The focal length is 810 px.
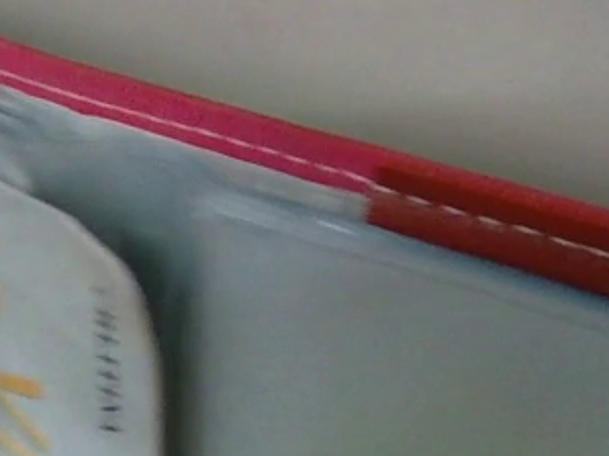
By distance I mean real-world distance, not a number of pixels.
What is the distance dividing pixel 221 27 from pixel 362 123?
18 millimetres

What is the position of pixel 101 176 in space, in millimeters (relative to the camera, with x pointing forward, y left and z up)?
(76, 19, 5)

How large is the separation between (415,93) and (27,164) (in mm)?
38

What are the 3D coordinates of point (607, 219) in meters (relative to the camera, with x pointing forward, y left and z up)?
(0.061, -0.023, 0.001)

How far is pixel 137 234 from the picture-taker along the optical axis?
76 mm

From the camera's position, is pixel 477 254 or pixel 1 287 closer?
pixel 477 254

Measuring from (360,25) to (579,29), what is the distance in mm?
20

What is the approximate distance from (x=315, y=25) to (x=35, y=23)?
35 millimetres

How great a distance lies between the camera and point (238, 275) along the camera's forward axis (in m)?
0.07

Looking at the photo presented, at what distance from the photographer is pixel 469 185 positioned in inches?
2.51

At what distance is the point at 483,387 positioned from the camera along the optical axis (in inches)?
2.68

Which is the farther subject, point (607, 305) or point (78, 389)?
point (78, 389)

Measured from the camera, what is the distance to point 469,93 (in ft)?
0.25

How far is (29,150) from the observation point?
0.08 m

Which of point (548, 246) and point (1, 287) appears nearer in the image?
point (548, 246)

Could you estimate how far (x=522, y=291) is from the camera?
2.52 inches

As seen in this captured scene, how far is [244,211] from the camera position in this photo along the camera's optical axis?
0.07 m

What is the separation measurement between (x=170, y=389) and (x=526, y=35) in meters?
0.05

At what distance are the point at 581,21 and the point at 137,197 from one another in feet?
0.14

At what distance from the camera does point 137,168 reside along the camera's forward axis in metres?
0.07

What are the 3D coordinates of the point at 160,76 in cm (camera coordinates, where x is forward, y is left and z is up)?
(9.0, 1.6, 1.6)
